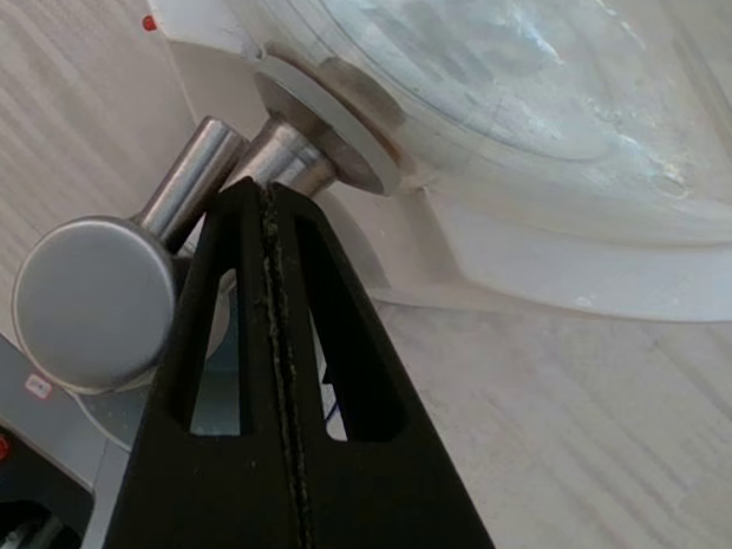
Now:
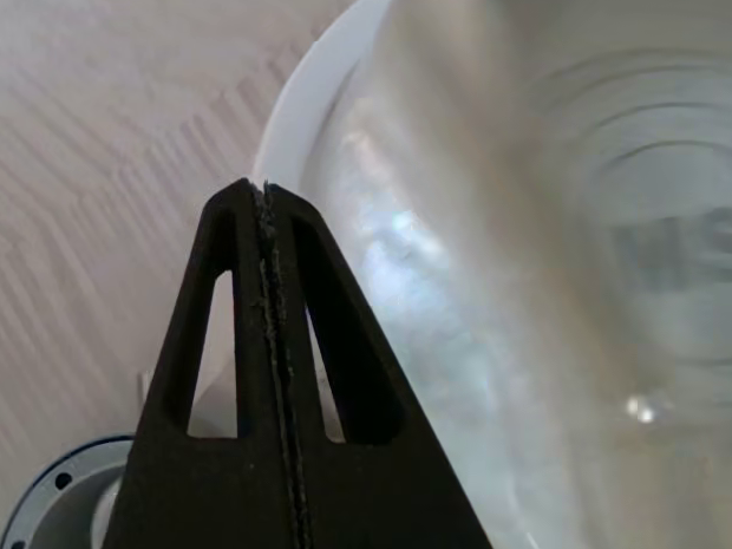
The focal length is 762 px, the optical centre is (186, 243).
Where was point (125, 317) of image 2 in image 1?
[115, 96]
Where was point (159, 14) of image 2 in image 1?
out of view
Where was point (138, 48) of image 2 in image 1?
out of view
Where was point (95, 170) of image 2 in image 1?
out of view
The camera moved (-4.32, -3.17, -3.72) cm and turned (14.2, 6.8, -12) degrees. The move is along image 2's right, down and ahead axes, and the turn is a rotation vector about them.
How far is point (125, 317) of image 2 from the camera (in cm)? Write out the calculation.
Match in image 1: (115, 96)
Lens distortion: small
With the camera's turn undone = (115, 96) rotated by (-14.2, -6.8, 12) degrees = (37, 264)
Shift in x = 37 - 125 = -88 px
Pixels from centre = 37 - 186 = -149 px
Depth = (focal length × move right - pixels from centre × move ahead) / shift = (762 × (-4.32) - (-149) × (-3.72)) / (-88) = (-3291.84 - 554.28) / (-88) = -3846.12 / (-88) = 43.7 cm
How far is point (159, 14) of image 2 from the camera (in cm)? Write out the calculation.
Match in image 1: out of view, so can't triangulate
Depth ≈ 49.8 cm
